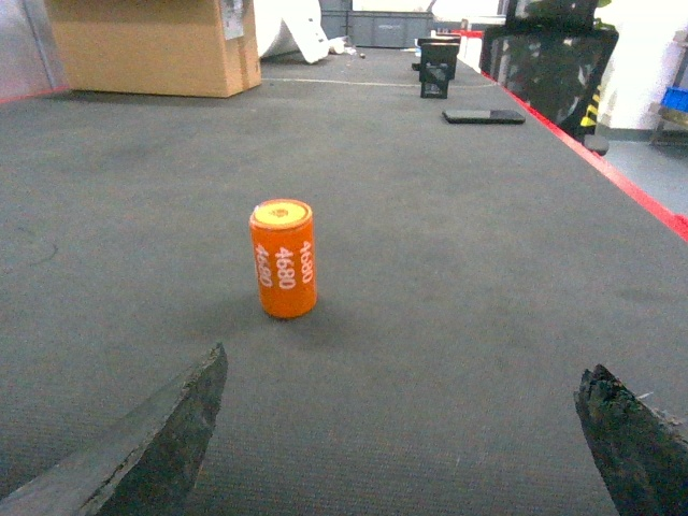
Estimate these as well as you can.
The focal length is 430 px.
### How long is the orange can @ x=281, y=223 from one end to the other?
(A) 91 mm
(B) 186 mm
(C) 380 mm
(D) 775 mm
A

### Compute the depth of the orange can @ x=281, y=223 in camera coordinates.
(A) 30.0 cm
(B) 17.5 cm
A

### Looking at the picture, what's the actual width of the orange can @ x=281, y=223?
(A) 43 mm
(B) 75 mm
A

